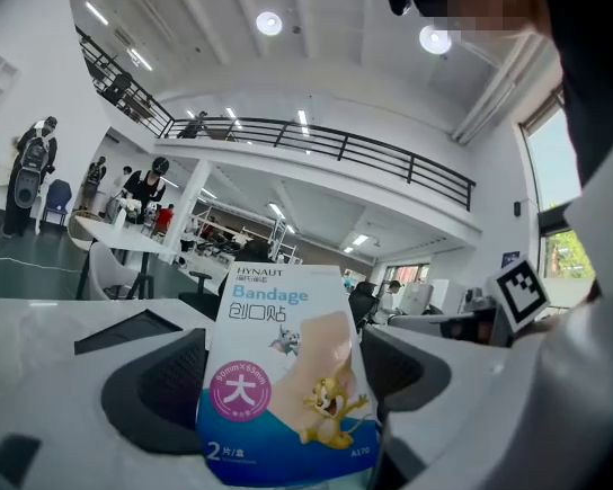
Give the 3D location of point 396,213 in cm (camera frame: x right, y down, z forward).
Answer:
(150.9, -52.8, 271.5)

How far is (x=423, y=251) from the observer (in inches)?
165.32

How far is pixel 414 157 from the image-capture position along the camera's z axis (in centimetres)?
285.6

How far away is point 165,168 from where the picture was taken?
1.359 m

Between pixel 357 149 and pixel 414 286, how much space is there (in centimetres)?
308.3

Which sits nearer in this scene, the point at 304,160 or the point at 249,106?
the point at 304,160

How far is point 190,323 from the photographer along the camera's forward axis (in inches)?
20.56

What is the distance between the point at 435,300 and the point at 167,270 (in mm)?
4988

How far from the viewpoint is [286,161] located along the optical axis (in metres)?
2.860

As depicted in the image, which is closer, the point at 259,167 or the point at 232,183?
the point at 259,167

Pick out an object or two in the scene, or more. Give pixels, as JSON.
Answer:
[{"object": "bandage box", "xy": [284, 373]}]

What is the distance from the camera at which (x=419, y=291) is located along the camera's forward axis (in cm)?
311.2

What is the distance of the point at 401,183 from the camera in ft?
8.531

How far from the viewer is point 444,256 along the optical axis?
3.377m

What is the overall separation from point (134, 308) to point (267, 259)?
1.186 meters

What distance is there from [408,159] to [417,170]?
0.283 m

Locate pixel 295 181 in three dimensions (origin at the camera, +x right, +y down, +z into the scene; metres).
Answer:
(-0.179, -1.142, 2.964)

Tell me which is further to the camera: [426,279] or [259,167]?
[426,279]
